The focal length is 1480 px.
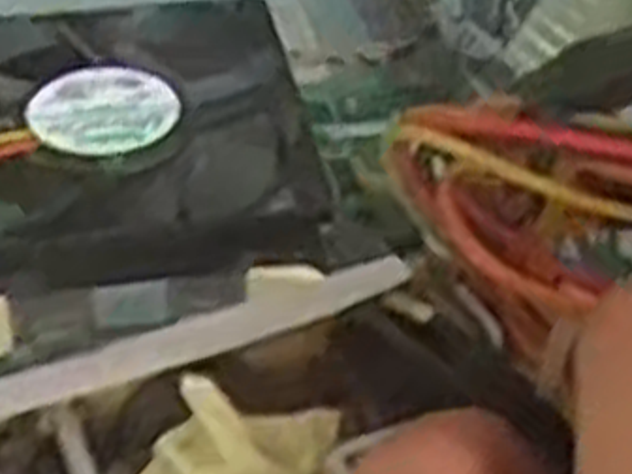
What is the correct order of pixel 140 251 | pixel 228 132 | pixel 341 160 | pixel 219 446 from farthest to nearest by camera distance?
pixel 341 160, pixel 228 132, pixel 140 251, pixel 219 446

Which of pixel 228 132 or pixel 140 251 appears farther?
pixel 228 132

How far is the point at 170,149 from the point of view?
0.33 metres

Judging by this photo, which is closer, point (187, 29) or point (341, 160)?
point (187, 29)

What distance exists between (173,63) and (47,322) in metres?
0.09

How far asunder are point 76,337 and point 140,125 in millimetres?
51

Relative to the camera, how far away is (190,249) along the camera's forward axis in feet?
1.03

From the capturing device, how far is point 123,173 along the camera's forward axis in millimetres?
323

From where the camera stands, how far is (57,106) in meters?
0.34

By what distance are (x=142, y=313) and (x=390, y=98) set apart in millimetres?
176

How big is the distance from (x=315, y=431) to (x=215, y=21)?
7.04 inches

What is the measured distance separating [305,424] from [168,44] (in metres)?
0.18

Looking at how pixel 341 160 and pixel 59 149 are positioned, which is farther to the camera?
pixel 341 160

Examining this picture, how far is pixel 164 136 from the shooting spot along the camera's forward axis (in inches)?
13.17

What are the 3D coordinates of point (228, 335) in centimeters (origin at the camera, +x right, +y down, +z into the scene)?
(-1.4, 1.5, 23.0)

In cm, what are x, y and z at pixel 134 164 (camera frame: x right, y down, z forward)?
(-4.0, -1.6, 32.7)

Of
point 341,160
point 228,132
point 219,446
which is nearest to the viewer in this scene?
point 219,446

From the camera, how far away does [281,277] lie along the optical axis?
31.5 cm

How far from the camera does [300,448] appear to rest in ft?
0.73

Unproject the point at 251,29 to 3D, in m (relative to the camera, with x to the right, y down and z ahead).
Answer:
(-0.016, -0.052, 0.374)

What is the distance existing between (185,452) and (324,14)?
346 mm

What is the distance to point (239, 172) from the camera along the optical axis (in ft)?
1.12
